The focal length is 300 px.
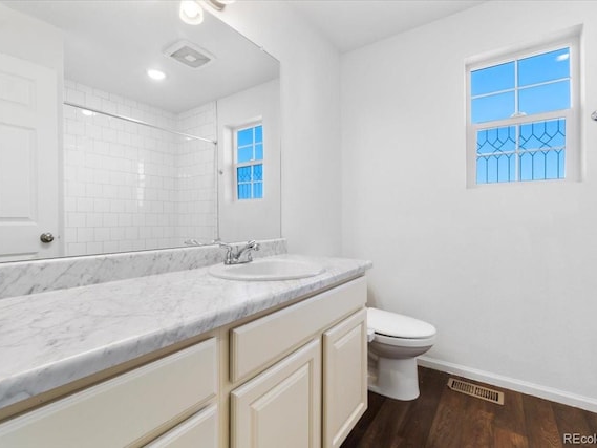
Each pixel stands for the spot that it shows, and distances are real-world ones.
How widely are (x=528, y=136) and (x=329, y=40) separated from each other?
1570 millimetres

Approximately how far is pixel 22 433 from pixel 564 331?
2.33 meters

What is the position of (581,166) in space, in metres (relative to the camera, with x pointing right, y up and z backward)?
(1.61, 0.33, -1.69)

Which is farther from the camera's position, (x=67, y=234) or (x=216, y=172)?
(x=216, y=172)

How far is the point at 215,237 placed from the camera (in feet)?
4.88

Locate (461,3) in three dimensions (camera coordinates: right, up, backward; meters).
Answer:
(1.06, 1.43, -1.93)

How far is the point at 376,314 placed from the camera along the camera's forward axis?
6.55ft

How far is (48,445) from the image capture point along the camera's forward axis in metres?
0.43

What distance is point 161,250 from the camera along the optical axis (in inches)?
47.9

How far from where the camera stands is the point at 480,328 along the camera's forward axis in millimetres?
1938

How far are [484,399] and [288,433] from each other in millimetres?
1424

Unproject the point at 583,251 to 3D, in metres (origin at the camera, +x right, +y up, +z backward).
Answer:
(1.59, -0.15, -1.66)

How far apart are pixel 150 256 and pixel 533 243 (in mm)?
2094

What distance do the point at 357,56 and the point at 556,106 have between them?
4.64 feet

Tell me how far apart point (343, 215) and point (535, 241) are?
1.28m

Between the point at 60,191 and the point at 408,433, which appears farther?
the point at 408,433

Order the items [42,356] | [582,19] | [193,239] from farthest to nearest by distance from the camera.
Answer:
1. [582,19]
2. [193,239]
3. [42,356]

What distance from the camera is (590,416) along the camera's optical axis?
5.21 feet

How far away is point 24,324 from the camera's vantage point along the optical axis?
0.60 m

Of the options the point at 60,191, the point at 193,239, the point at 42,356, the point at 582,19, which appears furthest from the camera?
the point at 582,19

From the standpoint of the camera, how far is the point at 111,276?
40.5 inches

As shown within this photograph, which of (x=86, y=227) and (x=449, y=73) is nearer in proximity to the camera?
(x=86, y=227)

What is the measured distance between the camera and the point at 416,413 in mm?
1616
